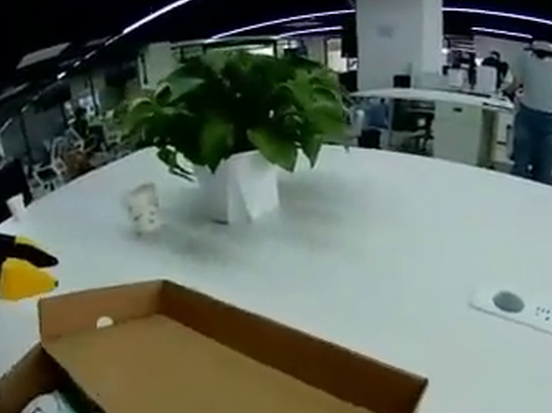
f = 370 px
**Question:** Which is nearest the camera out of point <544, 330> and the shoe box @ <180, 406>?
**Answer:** shoe box @ <180, 406>

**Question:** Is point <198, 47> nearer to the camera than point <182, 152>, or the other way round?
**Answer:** point <182, 152>

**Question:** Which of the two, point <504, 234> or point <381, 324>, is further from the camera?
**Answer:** point <504, 234>

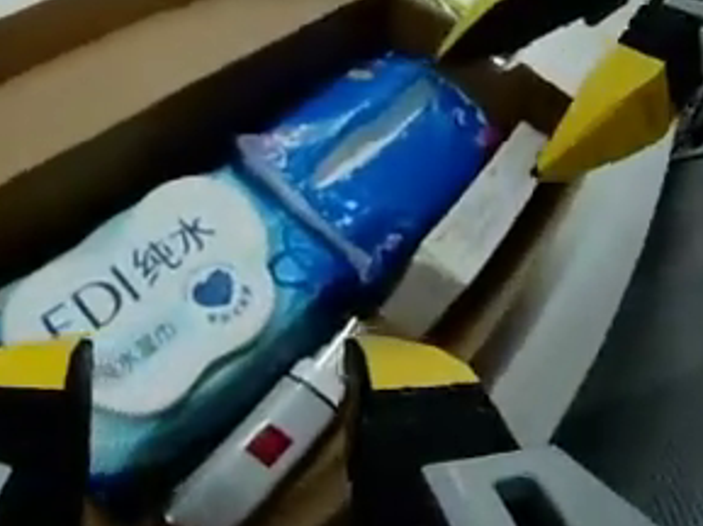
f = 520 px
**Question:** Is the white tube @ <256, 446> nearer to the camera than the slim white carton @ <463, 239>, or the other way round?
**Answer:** white tube

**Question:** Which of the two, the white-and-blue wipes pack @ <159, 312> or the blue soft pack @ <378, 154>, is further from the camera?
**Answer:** blue soft pack

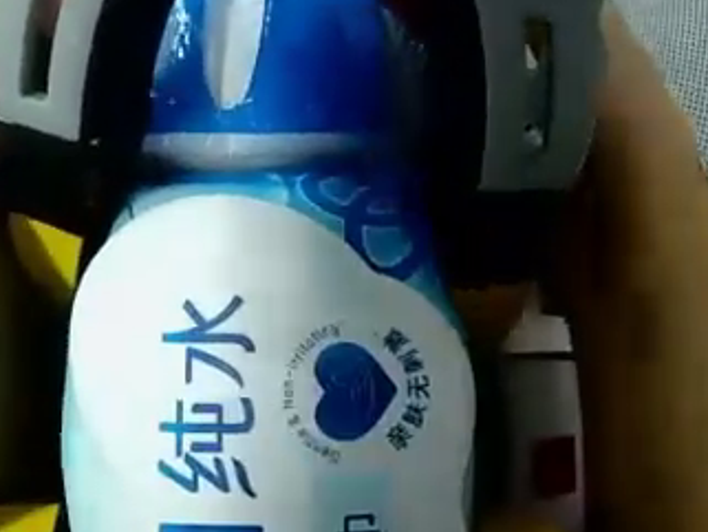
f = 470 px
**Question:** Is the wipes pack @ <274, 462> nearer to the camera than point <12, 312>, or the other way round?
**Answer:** wipes pack @ <274, 462>

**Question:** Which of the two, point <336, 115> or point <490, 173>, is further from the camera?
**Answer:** point <336, 115>

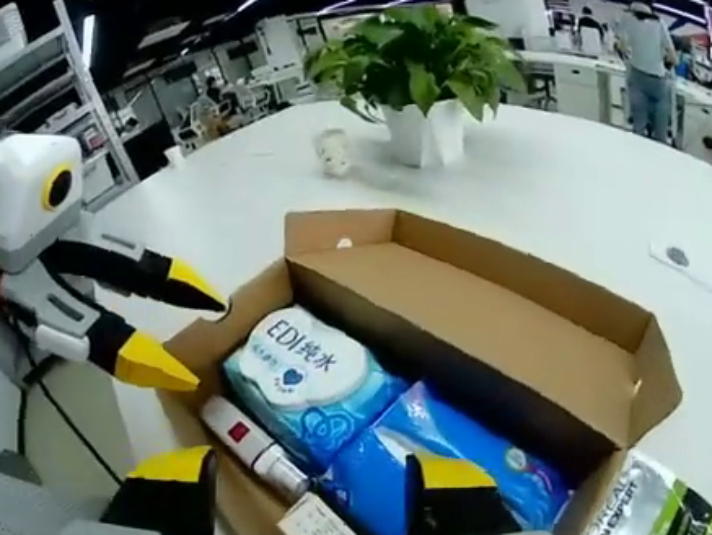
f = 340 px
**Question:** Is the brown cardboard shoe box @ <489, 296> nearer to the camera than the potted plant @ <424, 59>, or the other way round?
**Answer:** brown cardboard shoe box

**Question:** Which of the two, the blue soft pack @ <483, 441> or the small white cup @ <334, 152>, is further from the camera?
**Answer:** small white cup

